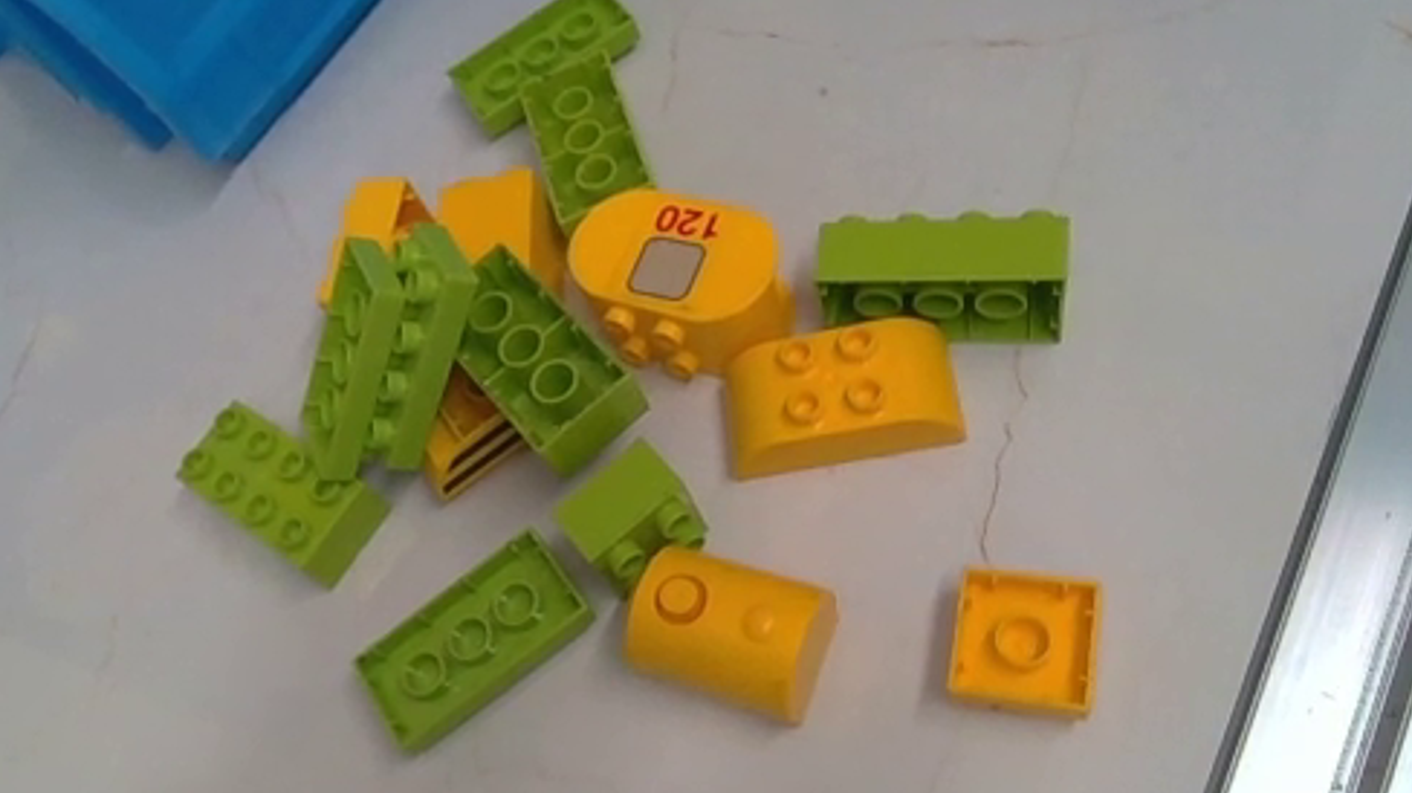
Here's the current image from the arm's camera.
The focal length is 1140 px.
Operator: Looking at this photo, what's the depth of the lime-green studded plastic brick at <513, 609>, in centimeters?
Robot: 31.7 centimeters.
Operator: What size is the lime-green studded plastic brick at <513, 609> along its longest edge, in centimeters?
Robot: 6.3 centimeters.
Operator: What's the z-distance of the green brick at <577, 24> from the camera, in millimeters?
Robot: 402 millimeters.
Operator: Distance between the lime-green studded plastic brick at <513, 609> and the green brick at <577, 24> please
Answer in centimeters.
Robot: 21.7 centimeters.
